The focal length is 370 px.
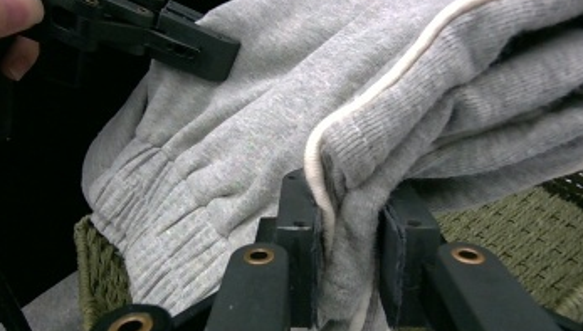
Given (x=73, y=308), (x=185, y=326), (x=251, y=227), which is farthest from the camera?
(x=73, y=308)

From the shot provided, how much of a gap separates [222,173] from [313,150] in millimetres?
60

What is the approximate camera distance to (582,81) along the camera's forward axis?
8.0cm

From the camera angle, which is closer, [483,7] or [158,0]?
[483,7]

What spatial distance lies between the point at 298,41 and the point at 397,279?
10.4 cm

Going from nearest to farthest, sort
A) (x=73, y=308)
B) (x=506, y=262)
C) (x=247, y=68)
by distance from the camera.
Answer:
(x=247, y=68) < (x=506, y=262) < (x=73, y=308)

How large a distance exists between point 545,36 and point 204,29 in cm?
14.4

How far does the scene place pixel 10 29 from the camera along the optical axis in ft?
0.478

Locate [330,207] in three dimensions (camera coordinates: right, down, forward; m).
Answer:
(0.009, 0.010, 0.085)

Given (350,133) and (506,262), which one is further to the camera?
(506,262)

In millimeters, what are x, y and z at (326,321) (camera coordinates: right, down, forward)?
(9, 39, 91)

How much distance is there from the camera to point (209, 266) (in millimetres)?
124

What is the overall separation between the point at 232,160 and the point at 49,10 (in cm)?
9.9

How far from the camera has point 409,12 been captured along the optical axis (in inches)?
3.75

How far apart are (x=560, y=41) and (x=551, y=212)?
28.1 centimetres

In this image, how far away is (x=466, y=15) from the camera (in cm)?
7.6

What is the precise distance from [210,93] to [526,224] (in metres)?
0.281

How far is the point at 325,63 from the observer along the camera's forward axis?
115mm

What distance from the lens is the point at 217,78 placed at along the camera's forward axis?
183 millimetres

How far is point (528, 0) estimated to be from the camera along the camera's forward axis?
0.074 m

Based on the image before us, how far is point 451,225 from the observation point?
0.322 metres

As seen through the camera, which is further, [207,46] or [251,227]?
[207,46]

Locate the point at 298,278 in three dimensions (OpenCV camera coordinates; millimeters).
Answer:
(1, 23, 75)
